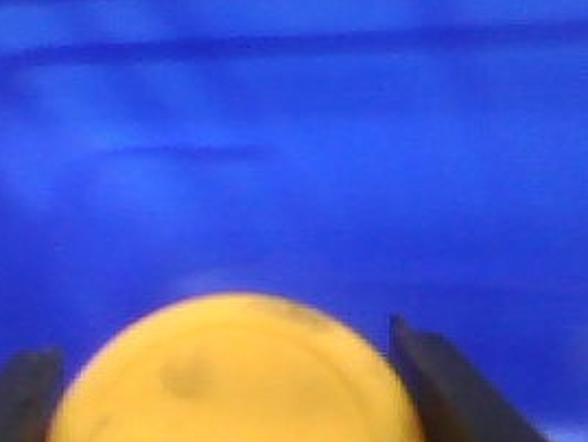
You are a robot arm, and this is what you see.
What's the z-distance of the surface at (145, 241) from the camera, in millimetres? about 364 millimetres
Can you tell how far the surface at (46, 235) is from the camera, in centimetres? about 32.5 centimetres
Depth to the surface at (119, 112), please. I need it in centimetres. about 30.6 centimetres
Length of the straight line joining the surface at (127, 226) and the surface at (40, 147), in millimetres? about 52 millimetres
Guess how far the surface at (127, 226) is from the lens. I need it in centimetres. about 35.5 centimetres
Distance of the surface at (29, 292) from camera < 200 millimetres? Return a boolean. false
